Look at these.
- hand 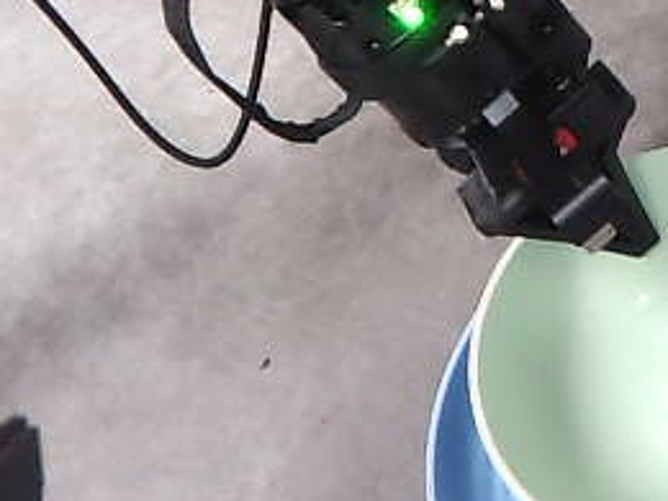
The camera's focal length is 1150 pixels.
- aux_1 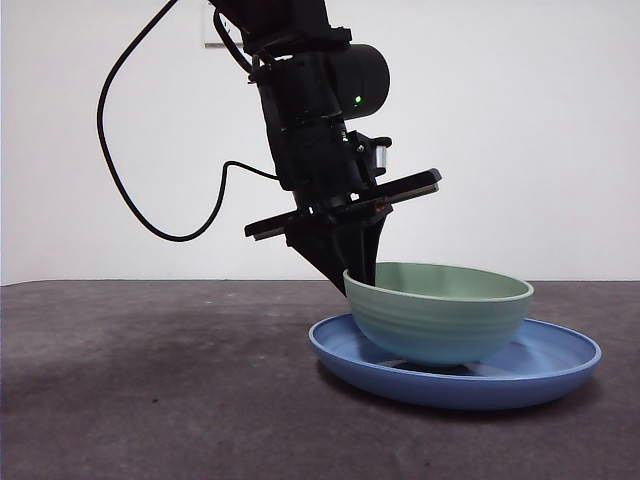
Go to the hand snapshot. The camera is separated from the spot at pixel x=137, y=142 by 0.604 m.
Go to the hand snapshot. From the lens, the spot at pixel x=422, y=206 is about 0.494 m away.
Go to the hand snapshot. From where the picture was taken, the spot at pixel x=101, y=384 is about 0.517 m away.
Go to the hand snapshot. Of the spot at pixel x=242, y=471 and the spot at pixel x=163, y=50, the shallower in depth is the spot at pixel x=242, y=471.
